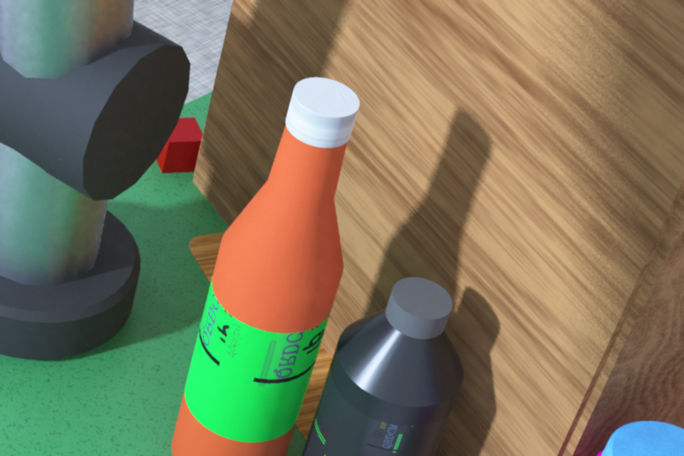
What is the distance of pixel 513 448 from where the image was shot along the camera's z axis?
82.3 centimetres

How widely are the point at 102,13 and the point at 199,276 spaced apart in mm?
240

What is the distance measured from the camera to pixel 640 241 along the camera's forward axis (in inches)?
28.40

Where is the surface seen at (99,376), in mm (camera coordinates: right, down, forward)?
(-131, 80, 893)

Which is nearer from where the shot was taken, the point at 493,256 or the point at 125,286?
the point at 493,256

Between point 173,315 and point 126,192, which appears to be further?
point 126,192

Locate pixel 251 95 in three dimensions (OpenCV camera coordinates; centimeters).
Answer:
(-5.3, -7.7, 96.8)

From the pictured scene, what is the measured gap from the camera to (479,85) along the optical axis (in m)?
0.793

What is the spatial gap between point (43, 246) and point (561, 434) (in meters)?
0.288

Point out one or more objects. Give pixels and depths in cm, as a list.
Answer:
- bottle [271, 290]: 76.4 cm

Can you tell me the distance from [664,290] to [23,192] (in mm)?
331

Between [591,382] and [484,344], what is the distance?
7.6cm

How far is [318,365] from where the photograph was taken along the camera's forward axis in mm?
941

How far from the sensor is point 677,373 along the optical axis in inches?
31.39

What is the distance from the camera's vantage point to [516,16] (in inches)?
29.97

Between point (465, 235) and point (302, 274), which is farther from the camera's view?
point (465, 235)

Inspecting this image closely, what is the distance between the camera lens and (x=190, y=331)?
3.076 ft

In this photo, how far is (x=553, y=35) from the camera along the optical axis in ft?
2.438
